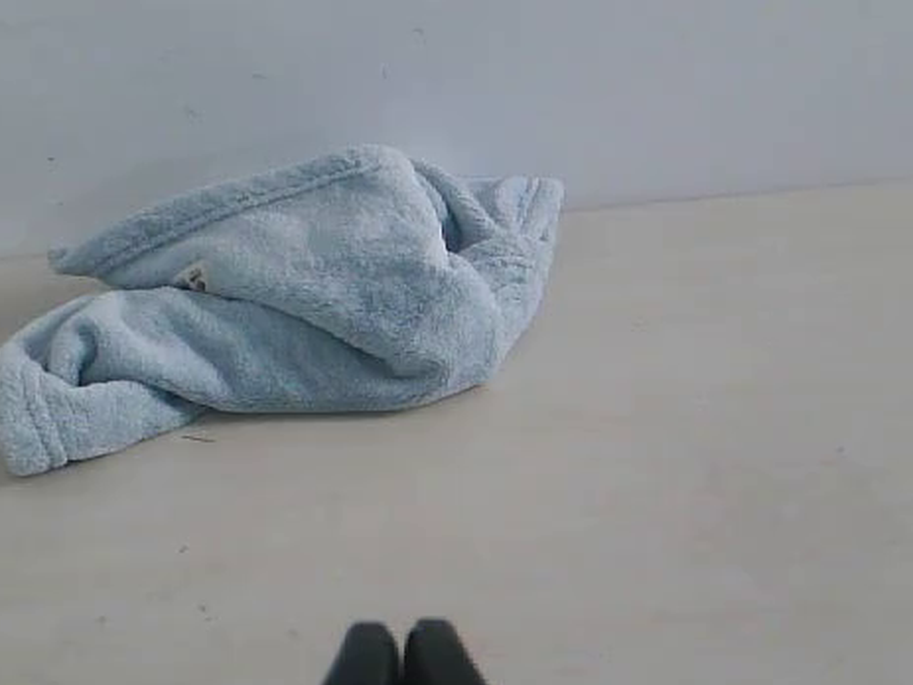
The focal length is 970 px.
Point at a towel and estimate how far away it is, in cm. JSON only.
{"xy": [282, 301], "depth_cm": 47.6}
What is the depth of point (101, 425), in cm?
45.7
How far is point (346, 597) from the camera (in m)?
0.38
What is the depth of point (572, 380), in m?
0.49
